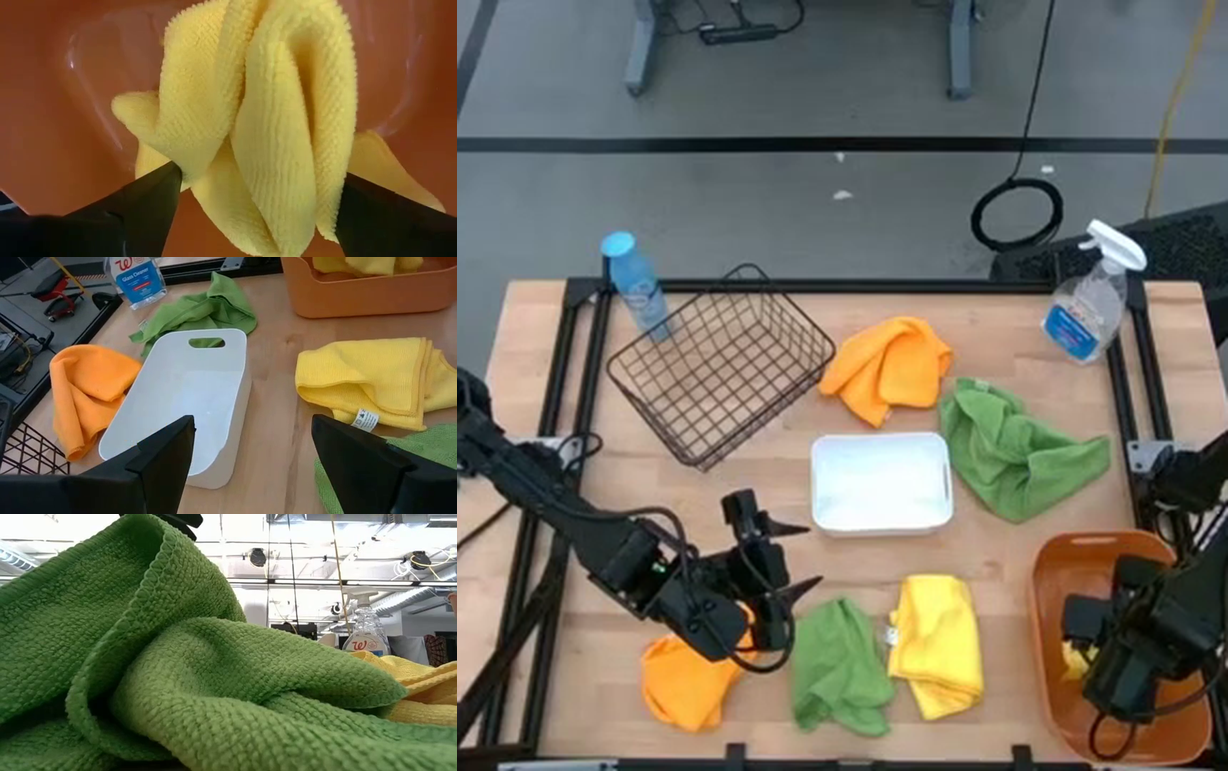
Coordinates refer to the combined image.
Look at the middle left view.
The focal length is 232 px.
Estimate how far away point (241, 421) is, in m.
0.302
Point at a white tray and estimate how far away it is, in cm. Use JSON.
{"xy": [187, 402], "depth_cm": 35.7}
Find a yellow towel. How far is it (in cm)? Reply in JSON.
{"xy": [364, 385], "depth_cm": 26.7}
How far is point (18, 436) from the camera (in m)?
0.408
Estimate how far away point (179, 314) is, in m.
0.406
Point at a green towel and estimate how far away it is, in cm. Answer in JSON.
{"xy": [200, 310], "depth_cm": 41.5}
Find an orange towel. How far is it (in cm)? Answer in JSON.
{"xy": [85, 393], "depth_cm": 38.9}
